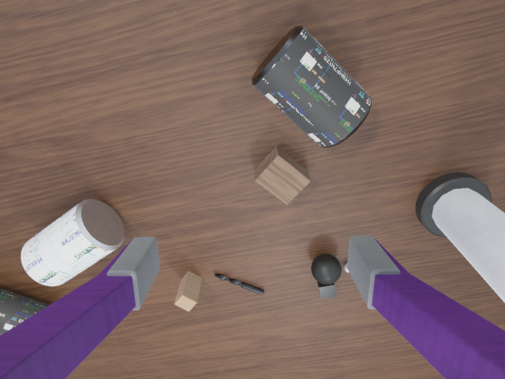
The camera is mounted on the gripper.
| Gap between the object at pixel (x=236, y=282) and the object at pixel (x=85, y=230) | 0.14 metres |
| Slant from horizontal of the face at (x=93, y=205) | 90 deg |
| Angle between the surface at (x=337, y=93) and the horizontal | 25 deg |
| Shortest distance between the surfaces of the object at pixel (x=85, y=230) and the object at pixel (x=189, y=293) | 0.11 metres |
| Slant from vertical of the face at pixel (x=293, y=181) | 90 deg |
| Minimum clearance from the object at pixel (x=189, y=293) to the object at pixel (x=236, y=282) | 0.02 metres |
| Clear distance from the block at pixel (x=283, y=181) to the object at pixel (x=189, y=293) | 0.19 metres |
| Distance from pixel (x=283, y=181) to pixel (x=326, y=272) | 0.15 metres |
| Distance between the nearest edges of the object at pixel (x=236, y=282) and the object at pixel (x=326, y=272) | 0.08 metres |
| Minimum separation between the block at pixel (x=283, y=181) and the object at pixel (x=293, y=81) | 0.04 metres |
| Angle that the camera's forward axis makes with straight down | 26 deg |
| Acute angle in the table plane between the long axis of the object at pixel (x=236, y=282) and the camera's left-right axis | 26 deg |
